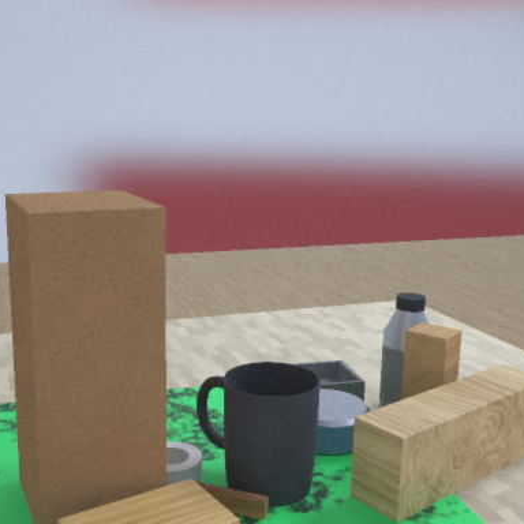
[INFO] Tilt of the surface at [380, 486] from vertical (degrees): 0
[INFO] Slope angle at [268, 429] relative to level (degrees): 89
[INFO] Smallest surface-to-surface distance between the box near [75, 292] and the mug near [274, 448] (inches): 2.3
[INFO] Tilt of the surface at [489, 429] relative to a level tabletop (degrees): 90
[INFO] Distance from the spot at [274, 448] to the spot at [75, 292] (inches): 8.0
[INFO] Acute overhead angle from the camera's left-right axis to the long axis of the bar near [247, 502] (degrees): 19
